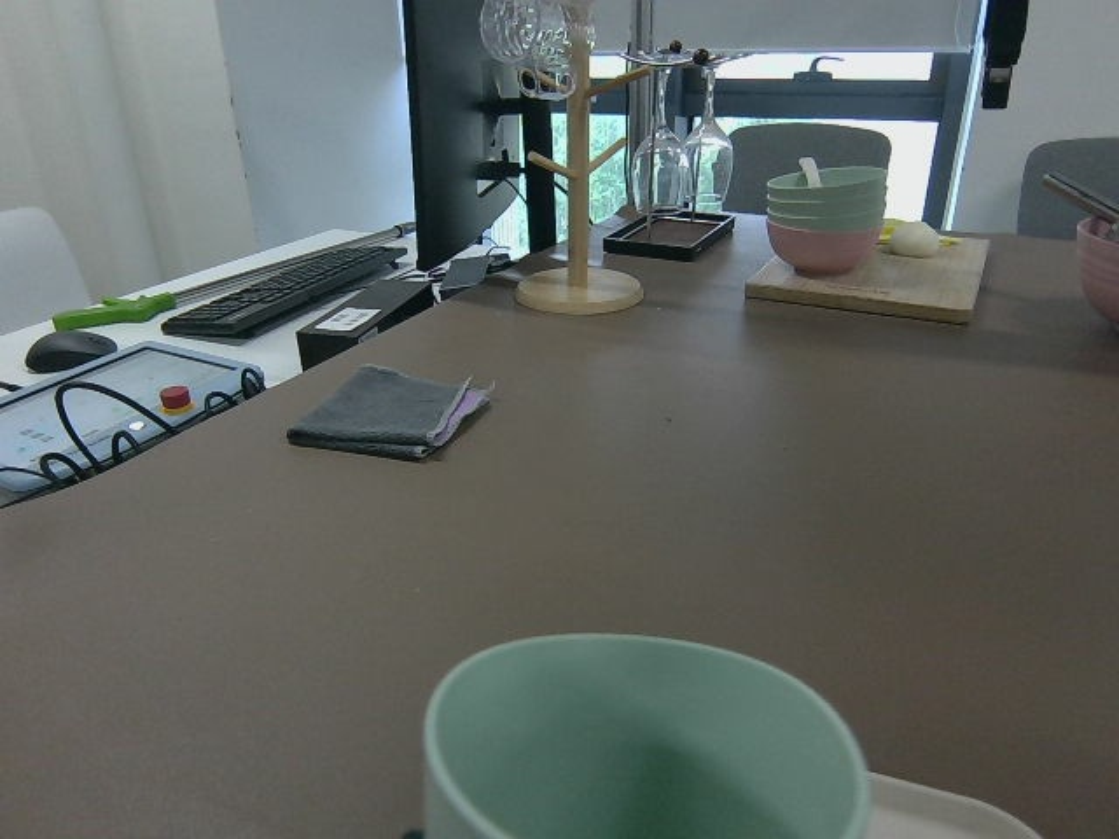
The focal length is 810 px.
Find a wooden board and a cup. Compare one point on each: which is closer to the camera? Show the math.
Wooden board: at (938, 287), depth ~ 88.8 cm
Cup: at (556, 734), depth ~ 17.4 cm
Comparison: 17.4 < 88.8
Closer to the camera: cup
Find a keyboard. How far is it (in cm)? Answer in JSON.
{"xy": [257, 306], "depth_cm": 114.2}
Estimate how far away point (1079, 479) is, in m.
0.543
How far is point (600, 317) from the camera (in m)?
0.862
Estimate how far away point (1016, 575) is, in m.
0.451
